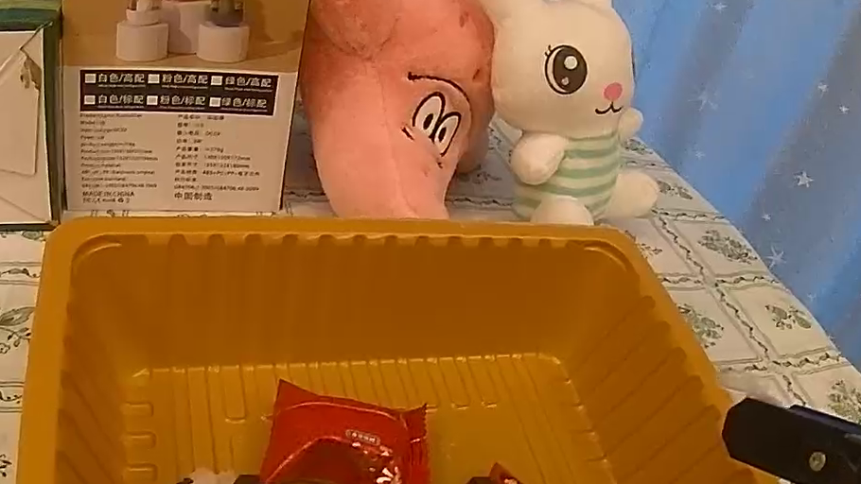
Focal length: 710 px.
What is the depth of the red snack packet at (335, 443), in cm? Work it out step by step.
Actual size ≈ 6.3 cm
Edges: (270, 431), (427, 461)
Size in pixels = √((427 - 270)² + (461 - 431)²) = 160 px
Distance from the camera = focal length · actual size / size in pixels = 710 · 6.3 / 160 = 28.0 cm
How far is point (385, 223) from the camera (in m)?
0.30
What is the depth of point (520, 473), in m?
0.31
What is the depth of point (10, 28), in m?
0.30
